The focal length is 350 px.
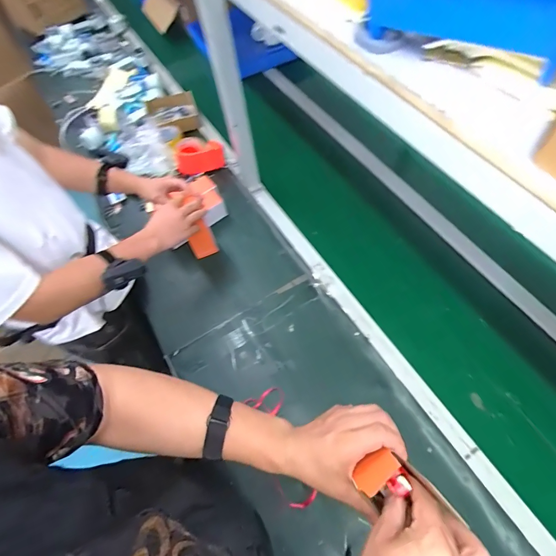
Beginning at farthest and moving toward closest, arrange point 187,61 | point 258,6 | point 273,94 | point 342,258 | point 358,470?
point 273,94
point 187,61
point 342,258
point 258,6
point 358,470

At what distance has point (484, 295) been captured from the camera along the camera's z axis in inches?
31.05

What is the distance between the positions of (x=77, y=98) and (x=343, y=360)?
4.701ft

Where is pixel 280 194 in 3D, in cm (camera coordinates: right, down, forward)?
(1.2, -25.9, 106.2)

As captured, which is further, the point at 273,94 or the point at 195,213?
the point at 273,94

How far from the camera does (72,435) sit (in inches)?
12.90

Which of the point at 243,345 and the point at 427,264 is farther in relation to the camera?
the point at 427,264

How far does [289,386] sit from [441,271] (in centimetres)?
48.9

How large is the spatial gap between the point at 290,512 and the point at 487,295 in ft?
2.03

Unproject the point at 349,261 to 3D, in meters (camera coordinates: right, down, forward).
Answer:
(0.222, -0.052, 1.053)

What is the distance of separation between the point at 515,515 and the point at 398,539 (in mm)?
494

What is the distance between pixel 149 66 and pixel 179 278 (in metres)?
0.98

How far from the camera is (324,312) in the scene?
2.746 ft

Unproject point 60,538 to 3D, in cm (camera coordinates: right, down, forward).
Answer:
(-14.0, 16.8, 23.6)

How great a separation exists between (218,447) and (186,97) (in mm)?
1167

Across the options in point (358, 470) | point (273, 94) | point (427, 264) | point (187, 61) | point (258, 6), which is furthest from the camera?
point (273, 94)

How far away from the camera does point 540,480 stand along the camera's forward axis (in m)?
0.65

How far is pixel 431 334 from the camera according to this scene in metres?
0.89

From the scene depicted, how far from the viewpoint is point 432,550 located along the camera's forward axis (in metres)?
0.29

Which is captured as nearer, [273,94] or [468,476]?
[468,476]

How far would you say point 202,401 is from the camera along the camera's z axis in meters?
0.43

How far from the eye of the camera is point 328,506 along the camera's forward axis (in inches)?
26.65

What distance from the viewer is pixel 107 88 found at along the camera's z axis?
1310 mm
